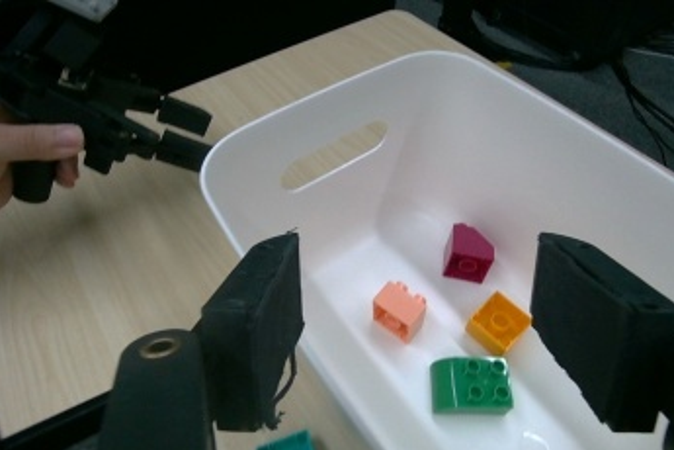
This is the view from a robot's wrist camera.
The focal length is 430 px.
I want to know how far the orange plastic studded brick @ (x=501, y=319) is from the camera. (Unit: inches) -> The orange plastic studded brick @ (x=501, y=319) sits about 11.4 inches away.
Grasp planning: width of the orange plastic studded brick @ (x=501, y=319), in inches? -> My estimate is 1.2 inches.
